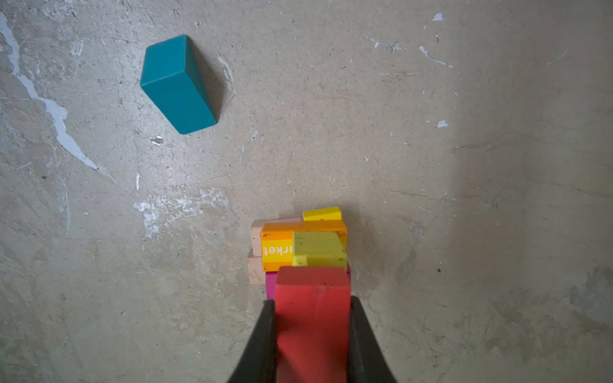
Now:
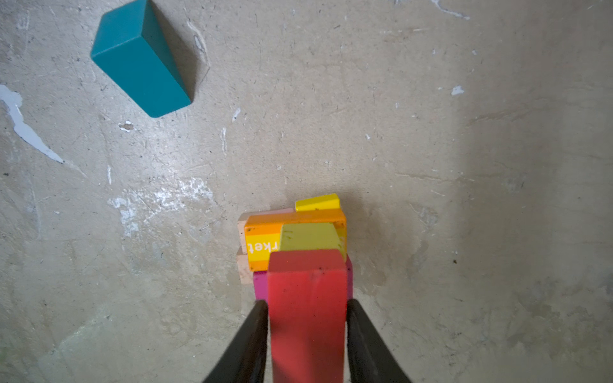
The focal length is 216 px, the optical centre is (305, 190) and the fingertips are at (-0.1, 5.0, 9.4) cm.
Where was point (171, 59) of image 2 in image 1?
[202, 87]
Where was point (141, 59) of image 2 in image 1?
[181, 88]
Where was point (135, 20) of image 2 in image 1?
[179, 56]
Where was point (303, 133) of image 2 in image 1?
[311, 153]
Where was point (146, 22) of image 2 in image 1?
[187, 58]
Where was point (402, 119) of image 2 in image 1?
[395, 146]
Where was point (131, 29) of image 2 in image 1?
[175, 64]
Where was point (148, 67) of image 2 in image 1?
[185, 94]
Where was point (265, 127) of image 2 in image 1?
[279, 146]
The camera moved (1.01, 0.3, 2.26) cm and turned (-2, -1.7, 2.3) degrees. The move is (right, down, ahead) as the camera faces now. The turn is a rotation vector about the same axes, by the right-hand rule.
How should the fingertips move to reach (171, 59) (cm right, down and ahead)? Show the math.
Match in image 1: (202, 87)
Lens distortion: small
With the camera's turn undone = (202, 87) rotated by (2, 1.7, -2.3) degrees = (204, 83)
Disparity in x = 204 - 171 = 33 px
Pixels from centre = 204 - 305 = -101 px
Depth = (focal length × move right - pixels from centre × move ahead) / disparity = (216 × 1.01 - (-101) × 2.26) / 33 = (218.16 - (-228.26)) / 33 = 446.42 / 33 = 13.5 cm
Right of the camera ≈ -8.5 cm
Down from the camera ≈ -7.7 cm
From the fingertips = (right, down, depth) - fingertips = (-8.5, -7.7, 13.5) - (-0.1, 5.0, 9.4) = (-8.4, -12.7, 4.1) cm
Between the fingers? no
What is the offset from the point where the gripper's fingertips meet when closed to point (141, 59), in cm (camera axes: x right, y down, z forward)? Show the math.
Match in image 1: (181, 88)
Lens distortion: small
With the camera's turn undone = (181, 88) rotated by (2, 1.7, -2.3) degrees = (183, 85)
Disparity in x = 183 - 141 = 42 px
Pixels from centre = 183 - 305 = -122 px
Depth = (focal length × move right - pixels from centre × move ahead) / disparity = (216 × 1.01 - (-122) × 2.26) / 42 = (218.16 - (-275.72)) / 42 = 493.88 / 42 = 11.8 cm
Right of the camera ≈ -9.0 cm
Down from the camera ≈ -6.8 cm
From the fingertips = (right, down, depth) - fingertips = (-9.0, -6.8, 11.8) - (-0.1, 5.0, 9.4) = (-8.9, -11.8, 2.4) cm
Between the fingers? no
